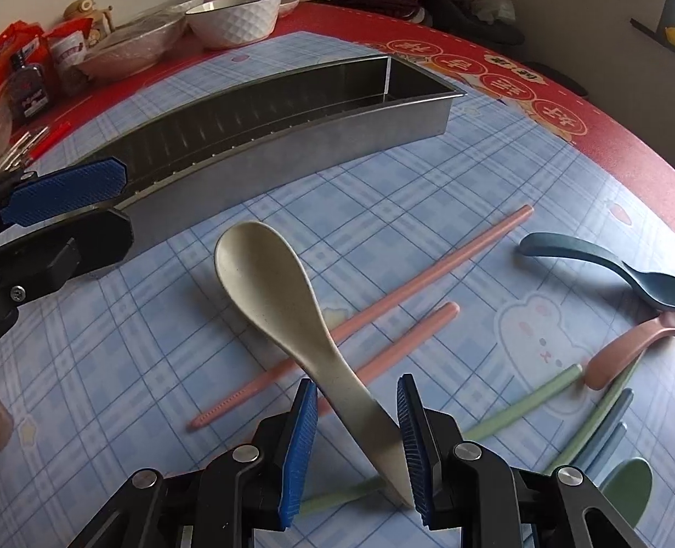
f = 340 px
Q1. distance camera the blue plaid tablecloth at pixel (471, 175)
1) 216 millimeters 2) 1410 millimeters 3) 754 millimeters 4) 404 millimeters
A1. 1

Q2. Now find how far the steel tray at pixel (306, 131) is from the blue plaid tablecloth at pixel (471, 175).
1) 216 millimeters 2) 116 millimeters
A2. 2

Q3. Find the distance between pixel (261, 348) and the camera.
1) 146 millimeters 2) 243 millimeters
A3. 1

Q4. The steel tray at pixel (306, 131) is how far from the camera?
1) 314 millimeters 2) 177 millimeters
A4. 2

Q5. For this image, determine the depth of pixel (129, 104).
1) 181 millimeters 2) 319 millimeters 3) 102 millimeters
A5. 2

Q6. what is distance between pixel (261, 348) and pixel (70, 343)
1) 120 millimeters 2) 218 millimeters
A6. 1

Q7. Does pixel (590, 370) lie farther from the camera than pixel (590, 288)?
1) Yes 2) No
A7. 2

